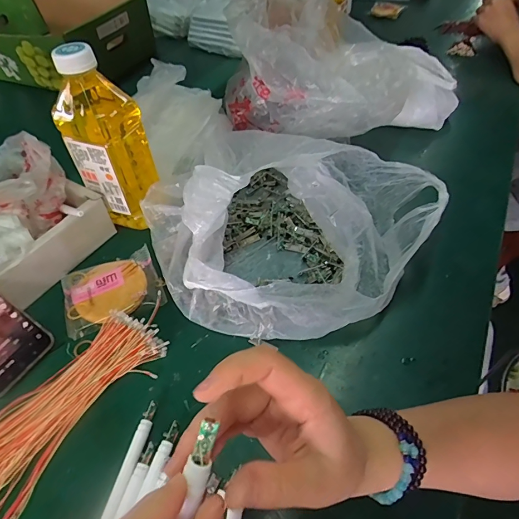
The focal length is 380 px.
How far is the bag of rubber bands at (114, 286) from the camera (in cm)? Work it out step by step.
Edge pixels: (65, 320), (163, 282)
True span ≈ 12.4 cm
Span in the image = √((163 − 65)² + (320 − 282)²) = 105 px
Depth = focal length × true span / span in the image = 380 × 12.4 / 105 = 44.9 cm
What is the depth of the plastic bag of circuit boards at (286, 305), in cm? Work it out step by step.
Edge pixels: (141, 208), (446, 208)
True span ≈ 36.1 cm
Span in the image = 446 − 141 = 305 px
Depth = focal length × true span / span in the image = 380 × 36.1 / 305 = 45.0 cm
